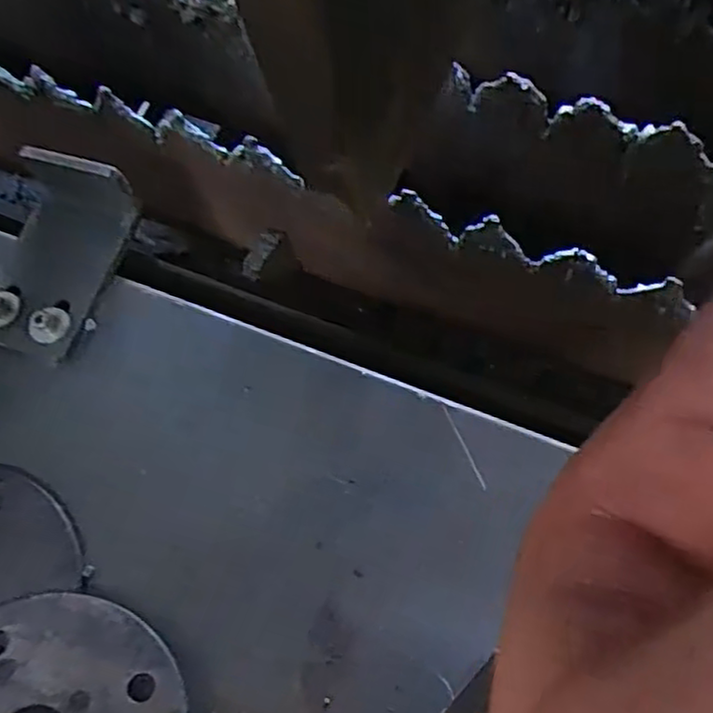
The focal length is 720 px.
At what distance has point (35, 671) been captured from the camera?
0.883ft

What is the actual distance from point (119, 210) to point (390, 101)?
198mm

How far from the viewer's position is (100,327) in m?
0.338

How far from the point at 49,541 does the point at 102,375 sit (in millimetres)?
77

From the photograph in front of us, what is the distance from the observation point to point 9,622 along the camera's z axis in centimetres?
27.9

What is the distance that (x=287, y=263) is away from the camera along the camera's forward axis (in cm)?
43.1

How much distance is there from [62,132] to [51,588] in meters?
0.270

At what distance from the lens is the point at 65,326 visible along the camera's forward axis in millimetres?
337

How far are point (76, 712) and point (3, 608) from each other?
5.2 centimetres

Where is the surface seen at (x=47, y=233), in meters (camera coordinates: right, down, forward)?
(-0.143, -0.055, 0.361)

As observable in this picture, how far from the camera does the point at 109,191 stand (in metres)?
0.336

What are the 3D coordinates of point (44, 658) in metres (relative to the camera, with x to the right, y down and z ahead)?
(-0.116, 0.114, 0.271)

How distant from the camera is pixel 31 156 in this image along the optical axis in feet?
1.141

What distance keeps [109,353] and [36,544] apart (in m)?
0.087

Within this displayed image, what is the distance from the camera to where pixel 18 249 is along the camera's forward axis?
359mm

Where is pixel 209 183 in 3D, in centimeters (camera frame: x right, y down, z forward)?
(-7.6, -8.9, 40.4)

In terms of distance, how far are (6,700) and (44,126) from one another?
0.996ft

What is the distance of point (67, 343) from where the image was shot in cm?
33.7
